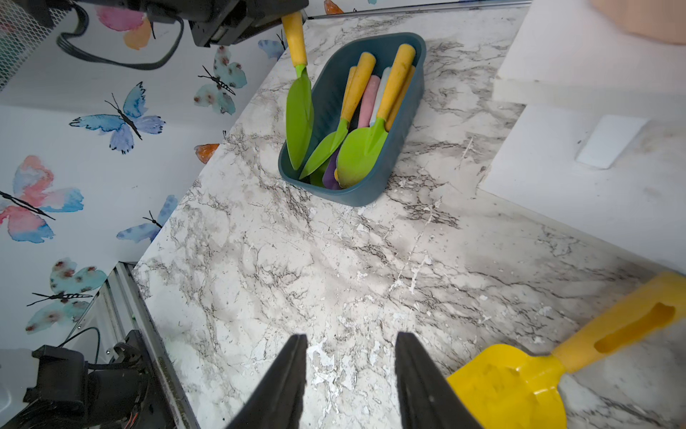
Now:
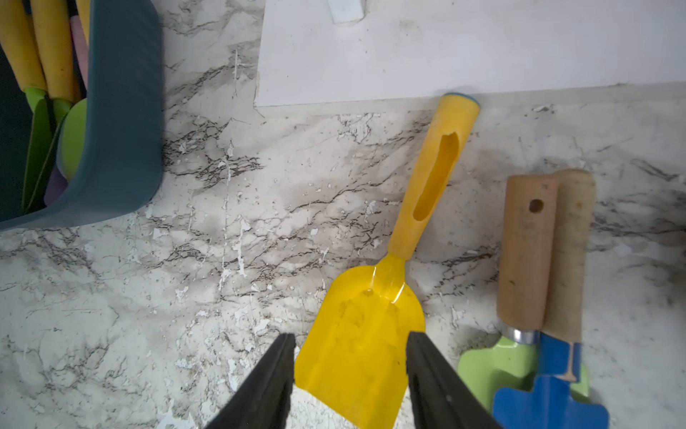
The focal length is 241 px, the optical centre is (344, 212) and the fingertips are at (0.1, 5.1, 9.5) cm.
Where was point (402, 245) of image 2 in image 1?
[568, 358]
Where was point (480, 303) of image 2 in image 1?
out of view
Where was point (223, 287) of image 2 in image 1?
[392, 291]
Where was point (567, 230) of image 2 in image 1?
out of view
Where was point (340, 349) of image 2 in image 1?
[475, 397]
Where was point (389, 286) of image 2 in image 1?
[537, 379]
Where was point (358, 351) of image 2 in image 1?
[489, 409]
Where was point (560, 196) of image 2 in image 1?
out of view
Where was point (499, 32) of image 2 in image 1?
out of view
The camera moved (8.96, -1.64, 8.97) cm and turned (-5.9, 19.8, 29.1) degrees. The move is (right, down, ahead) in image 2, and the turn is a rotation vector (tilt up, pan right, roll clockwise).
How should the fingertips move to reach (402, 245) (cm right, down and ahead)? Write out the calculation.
Same point in image 1: (568, 358)
Lens distortion: small
Without the rotation = (568, 358) rotated by (5.9, -19.8, -29.1) degrees = (469, 222)
Shift in x = 469 − 402 = 67 px
Pixels from centre = 469 − 344 = 125 px
Depth = (focal length × move right − pixels from centre × move ahead) ÷ shift = (241 × 8.96 − 125 × 8.97) ÷ 67 = (2159.36 − 1121.25) ÷ 67 = 1038.11 ÷ 67 = 15.5 cm
Right of the camera ≈ 3.7 cm
Down from the camera ≈ 1.9 cm
Offset = (right, down, depth) − fingertips = (3.7, 1.9, 15.5) − (0.1, 5.1, 9.5) = (3.6, -3.2, 6.0) cm
Between the fingers? no
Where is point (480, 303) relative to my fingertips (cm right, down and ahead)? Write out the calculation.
Same point in image 1: out of view, so can't triangulate
Estimated depth ≈ 15.8 cm
Right of the camera ≈ 8.9 cm
Down from the camera ≈ 5.5 cm
Offset = (right, down, depth) − fingertips = (8.9, 5.5, 15.8) − (0.1, 5.1, 9.5) = (8.8, 0.4, 6.3) cm
Between the fingers? no
